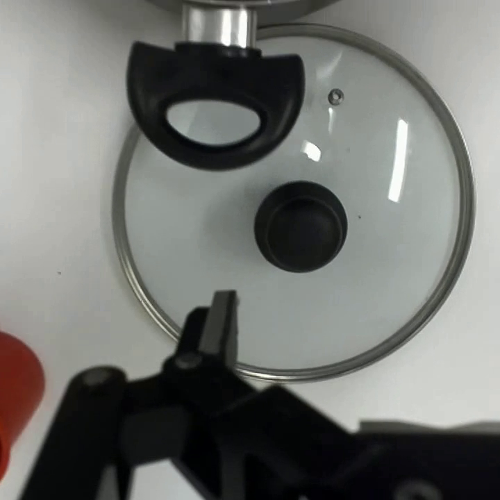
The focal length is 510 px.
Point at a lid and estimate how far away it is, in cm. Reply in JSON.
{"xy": [325, 230], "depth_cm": 32.3}
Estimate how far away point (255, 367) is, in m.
0.390
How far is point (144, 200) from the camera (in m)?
0.352
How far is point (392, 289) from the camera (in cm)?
37.7
